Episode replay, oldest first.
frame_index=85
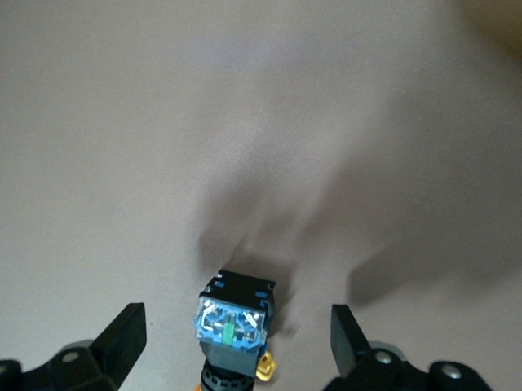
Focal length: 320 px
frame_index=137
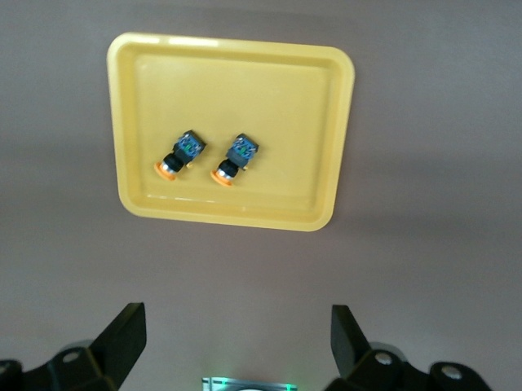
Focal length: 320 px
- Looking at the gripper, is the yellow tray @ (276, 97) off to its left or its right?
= right
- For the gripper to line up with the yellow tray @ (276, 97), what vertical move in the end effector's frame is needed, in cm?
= 16.8 up
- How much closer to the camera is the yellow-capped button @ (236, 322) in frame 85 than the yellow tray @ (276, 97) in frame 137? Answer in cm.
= 31.3
